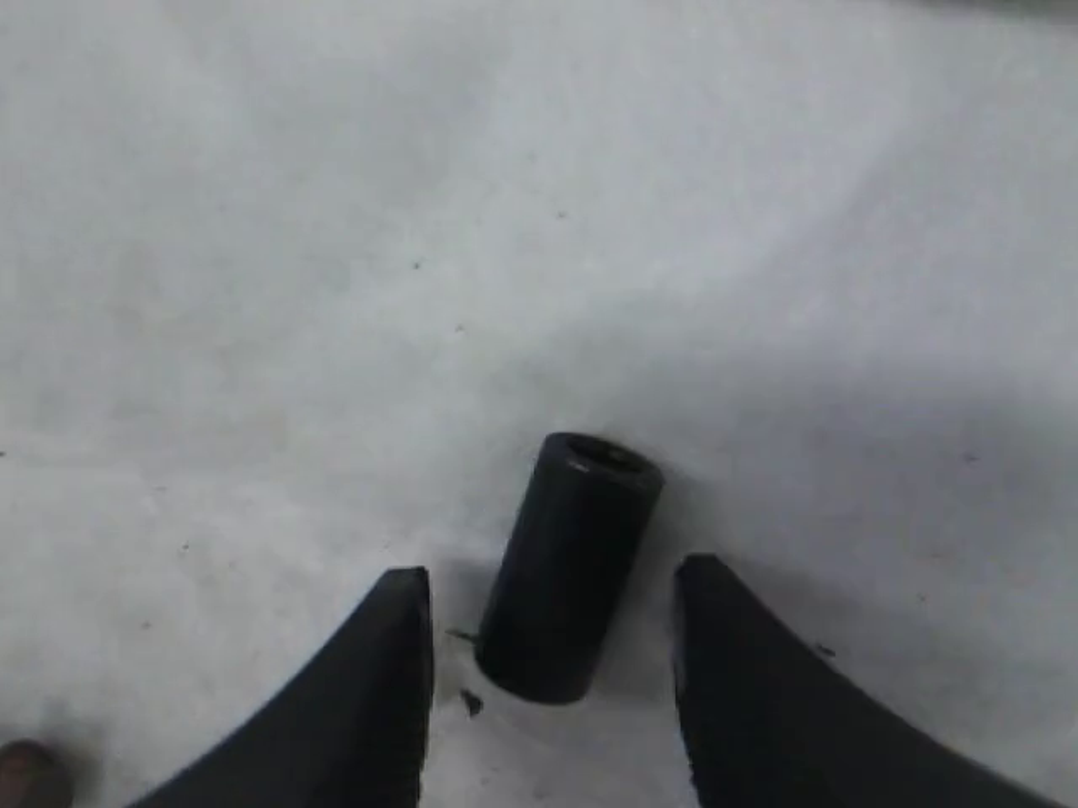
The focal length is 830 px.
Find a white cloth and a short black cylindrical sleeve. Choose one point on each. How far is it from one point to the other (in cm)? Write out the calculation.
White cloth: at (506, 202), depth ≈ 12.5 cm
Short black cylindrical sleeve: at (570, 566), depth ≈ 11.5 cm
Gap across the image ≈ 5.3 cm
Depth gap = 12.5 - 11.5 = 1.0 cm
Distance = sqrt(gap across the image^2 + depth gap^2) = sqrt(5.3^2 + 1.0^2) = 5.4 cm
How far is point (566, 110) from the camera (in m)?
0.122
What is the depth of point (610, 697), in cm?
13.2
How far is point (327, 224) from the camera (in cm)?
13.0
